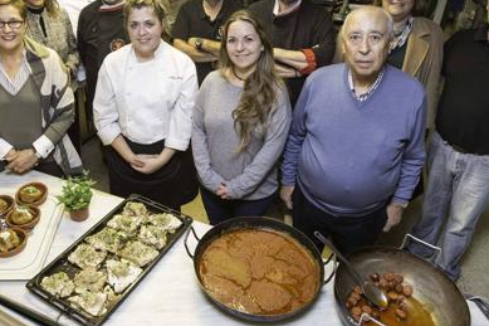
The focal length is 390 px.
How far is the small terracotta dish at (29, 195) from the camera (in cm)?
176.2
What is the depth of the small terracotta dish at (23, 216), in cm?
160.9
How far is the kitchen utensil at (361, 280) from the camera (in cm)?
125.4
